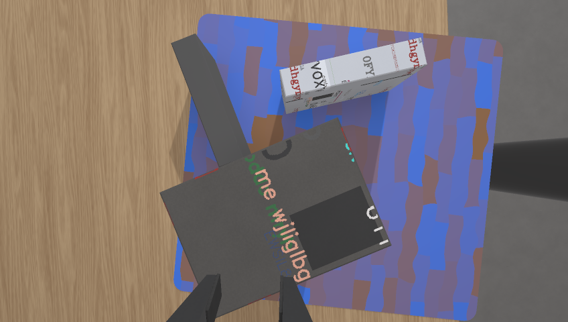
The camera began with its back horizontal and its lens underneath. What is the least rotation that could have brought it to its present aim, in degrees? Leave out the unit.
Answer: 1
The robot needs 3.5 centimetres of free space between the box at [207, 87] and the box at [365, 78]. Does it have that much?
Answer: yes
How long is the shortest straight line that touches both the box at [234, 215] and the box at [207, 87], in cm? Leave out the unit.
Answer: 0.8
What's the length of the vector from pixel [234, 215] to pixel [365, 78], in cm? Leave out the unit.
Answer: 17.0
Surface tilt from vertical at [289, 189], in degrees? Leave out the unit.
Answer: 90
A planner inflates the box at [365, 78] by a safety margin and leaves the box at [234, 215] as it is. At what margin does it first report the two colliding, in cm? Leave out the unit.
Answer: 3.8
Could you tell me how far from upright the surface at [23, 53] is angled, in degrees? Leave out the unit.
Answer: 90
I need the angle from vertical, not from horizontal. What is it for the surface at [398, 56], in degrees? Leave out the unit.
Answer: 90
